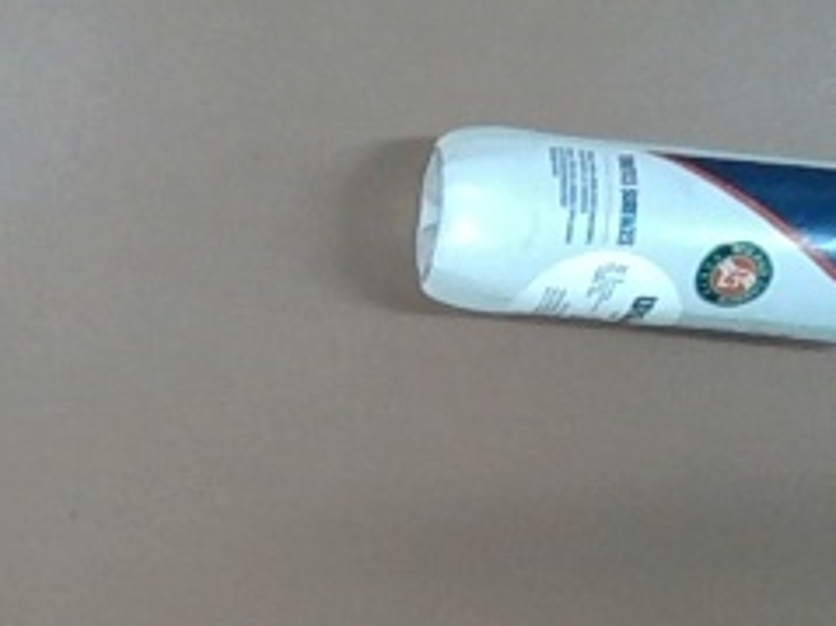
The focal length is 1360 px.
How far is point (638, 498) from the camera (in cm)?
62.3
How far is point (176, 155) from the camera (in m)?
0.594
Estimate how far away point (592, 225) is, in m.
0.530
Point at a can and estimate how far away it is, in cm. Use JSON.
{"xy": [543, 222], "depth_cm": 53.1}
